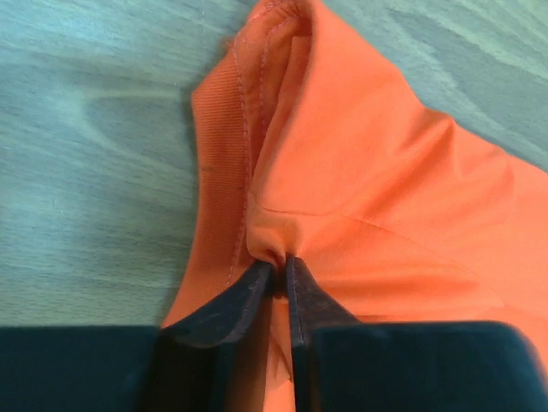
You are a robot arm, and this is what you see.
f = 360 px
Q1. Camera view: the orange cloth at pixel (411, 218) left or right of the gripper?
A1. right

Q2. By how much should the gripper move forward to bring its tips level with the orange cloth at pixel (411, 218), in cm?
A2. 3.1

